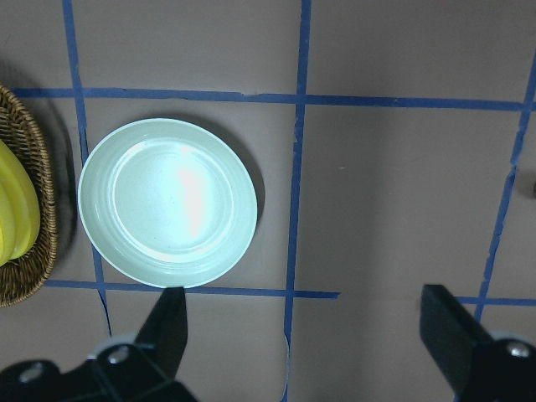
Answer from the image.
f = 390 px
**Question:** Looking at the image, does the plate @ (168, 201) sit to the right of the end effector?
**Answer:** No

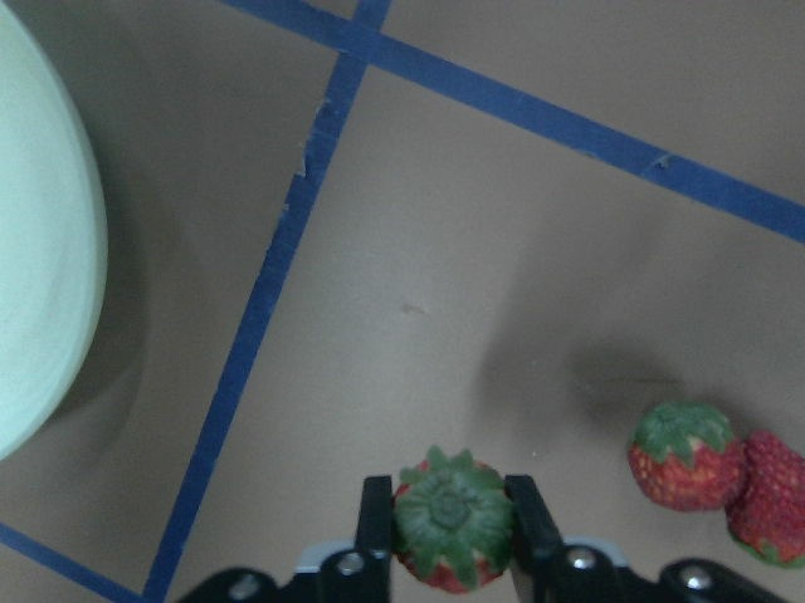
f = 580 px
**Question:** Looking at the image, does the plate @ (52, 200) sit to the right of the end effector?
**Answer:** No

